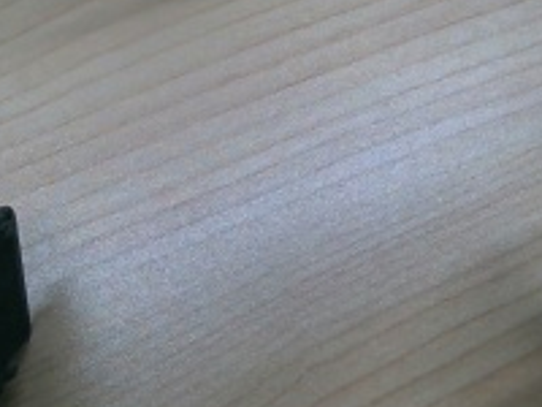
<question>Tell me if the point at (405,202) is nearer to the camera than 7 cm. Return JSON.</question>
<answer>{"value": false}</answer>
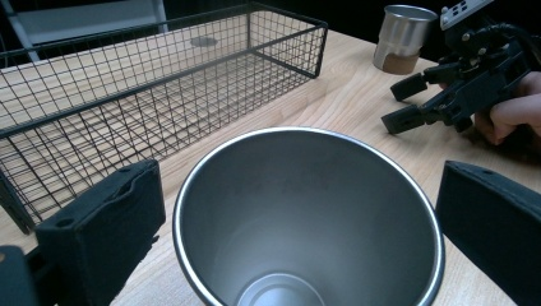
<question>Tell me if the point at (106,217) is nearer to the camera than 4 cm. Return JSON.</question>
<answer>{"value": false}</answer>
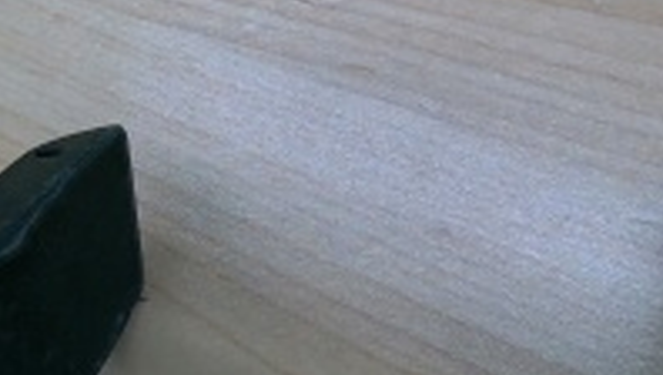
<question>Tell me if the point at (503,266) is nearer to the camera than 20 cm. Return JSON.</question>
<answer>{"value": true}</answer>
